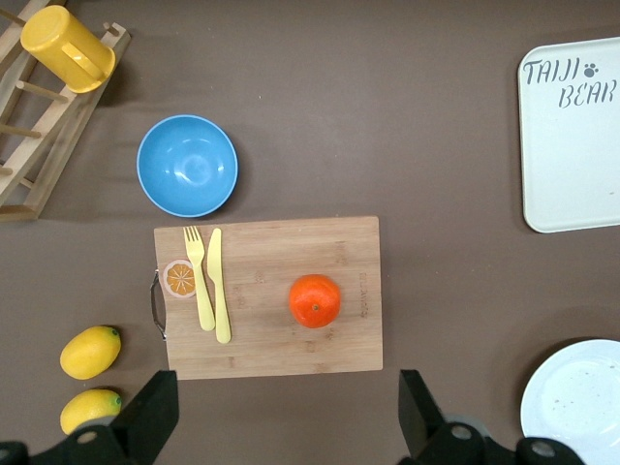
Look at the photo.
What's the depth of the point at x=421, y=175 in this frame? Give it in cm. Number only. 55.1
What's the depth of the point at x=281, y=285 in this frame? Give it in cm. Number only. 55.8
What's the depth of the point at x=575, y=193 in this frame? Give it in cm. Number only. 55.3
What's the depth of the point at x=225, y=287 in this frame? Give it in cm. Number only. 55.8
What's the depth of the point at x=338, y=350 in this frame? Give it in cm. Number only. 57.0
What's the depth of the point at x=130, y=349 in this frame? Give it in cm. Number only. 58.4
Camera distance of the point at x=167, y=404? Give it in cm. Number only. 14.0
